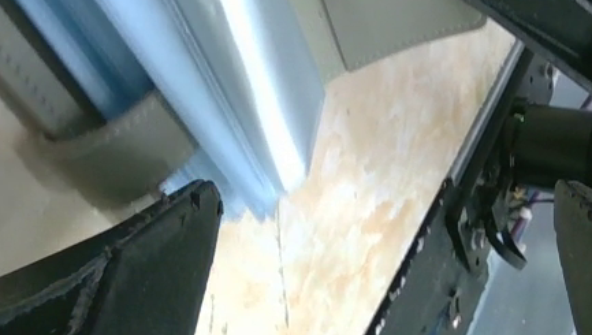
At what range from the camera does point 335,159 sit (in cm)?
25.0

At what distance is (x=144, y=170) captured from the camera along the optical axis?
0.151 m

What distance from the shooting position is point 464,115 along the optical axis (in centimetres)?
35.8

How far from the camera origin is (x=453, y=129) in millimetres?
347

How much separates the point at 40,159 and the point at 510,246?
1.114 ft

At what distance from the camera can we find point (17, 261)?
0.490 ft

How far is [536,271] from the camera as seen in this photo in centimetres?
54.8

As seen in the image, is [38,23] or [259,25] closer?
[38,23]

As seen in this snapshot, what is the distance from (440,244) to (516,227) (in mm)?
143

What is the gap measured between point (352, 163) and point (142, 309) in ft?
0.528

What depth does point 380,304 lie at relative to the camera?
1.009ft

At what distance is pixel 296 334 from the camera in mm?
248

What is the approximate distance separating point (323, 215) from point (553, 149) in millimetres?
201

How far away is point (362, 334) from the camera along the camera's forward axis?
0.295 metres

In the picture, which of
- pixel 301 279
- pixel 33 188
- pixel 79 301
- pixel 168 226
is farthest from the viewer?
pixel 301 279

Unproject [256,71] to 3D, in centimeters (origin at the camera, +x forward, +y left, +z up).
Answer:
(15.8, 1.0, 2.5)

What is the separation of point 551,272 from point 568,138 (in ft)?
0.933

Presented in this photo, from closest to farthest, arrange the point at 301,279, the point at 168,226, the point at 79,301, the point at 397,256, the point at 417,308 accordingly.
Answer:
the point at 79,301, the point at 168,226, the point at 301,279, the point at 397,256, the point at 417,308

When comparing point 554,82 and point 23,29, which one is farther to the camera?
point 554,82

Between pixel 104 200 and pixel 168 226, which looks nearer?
pixel 168 226

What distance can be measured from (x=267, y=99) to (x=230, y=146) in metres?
0.016

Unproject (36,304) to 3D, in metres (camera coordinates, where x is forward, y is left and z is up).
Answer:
(0.082, 0.032, -0.017)

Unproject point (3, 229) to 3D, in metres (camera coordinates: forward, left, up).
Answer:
(0.145, 0.065, -0.013)
